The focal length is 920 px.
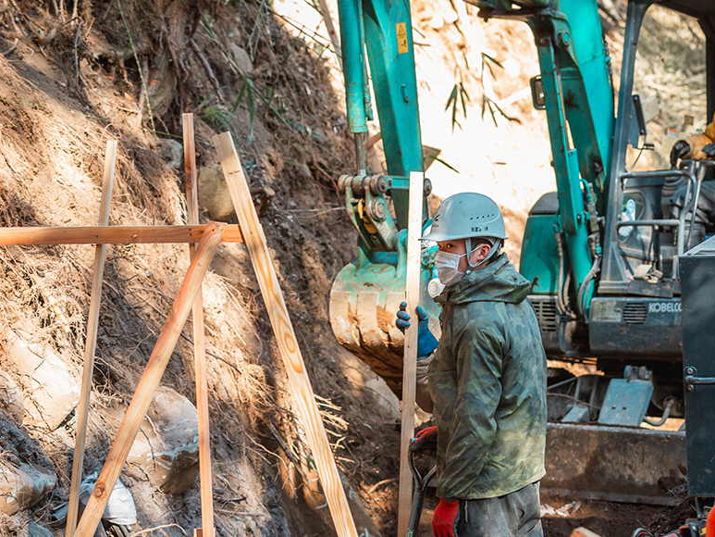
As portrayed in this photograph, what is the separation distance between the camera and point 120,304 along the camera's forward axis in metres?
5.14

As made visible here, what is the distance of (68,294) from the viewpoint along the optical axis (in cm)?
480

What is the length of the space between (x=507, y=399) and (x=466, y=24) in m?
10.2

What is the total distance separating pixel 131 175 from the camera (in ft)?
18.7

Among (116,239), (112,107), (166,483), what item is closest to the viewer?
(116,239)

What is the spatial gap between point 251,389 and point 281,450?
1.34ft

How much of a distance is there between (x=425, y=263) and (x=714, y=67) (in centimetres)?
348

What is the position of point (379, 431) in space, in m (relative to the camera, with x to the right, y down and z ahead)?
(0.16, 1.16, 6.56)

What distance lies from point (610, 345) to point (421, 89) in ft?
21.8

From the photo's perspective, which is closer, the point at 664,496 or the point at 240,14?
the point at 664,496

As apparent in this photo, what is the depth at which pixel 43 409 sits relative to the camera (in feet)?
13.8

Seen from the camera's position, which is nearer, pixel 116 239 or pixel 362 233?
pixel 116 239

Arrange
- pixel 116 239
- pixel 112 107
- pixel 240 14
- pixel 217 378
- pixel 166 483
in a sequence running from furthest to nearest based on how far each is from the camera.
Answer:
pixel 240 14 > pixel 112 107 > pixel 217 378 > pixel 166 483 > pixel 116 239

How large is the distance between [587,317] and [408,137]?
74.0 inches

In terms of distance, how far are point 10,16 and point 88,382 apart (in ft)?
11.1

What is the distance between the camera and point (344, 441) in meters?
6.15

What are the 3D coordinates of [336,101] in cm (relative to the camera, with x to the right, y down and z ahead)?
(-21, -170, 945)

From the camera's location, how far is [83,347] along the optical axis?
15.4 feet

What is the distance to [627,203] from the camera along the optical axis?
626cm

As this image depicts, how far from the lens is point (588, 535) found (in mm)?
1921

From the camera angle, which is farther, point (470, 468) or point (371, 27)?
point (371, 27)

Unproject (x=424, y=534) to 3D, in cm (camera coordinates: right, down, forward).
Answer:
(40, 159, 553)

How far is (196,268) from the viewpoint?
3022mm
